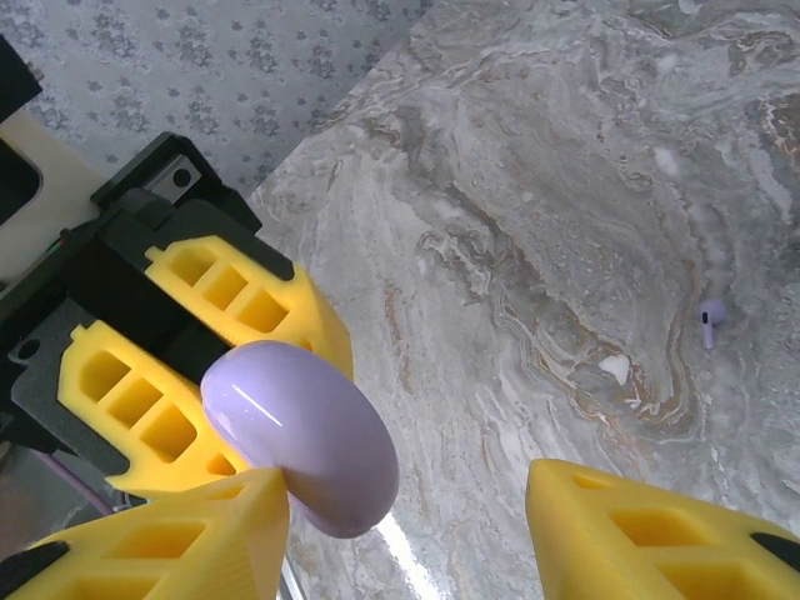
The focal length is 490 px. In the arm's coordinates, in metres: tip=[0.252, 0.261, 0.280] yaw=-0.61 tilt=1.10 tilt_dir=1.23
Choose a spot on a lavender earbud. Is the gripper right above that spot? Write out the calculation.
Lavender earbud: at (713, 311)
Where the gripper would land: (609, 570)
Error right in the image ≈ 0.099 m
Error up in the image ≈ 0.145 m
Image right, in the arm's axes = (cos(yaw), sin(yaw)) = (cos(-0.61), sin(-0.61)) = (0.820, -0.573)
Image up, in the arm's axes = (-sin(yaw), cos(yaw)) = (0.573, 0.820)
Move = error right × image right + error up × image up = 0.099 × (0.820, -0.573) + 0.145 × (0.573, 0.820) = (0.164, 0.062) m
Goal = tip + move = (0.252, 0.261) + (0.164, 0.062) = (0.416, 0.323) m
Length of the move = √(0.164² + 0.062²) = 0.175 m
Lined up (within 0.02 m)? 0.175 ≥ 0.02, so no
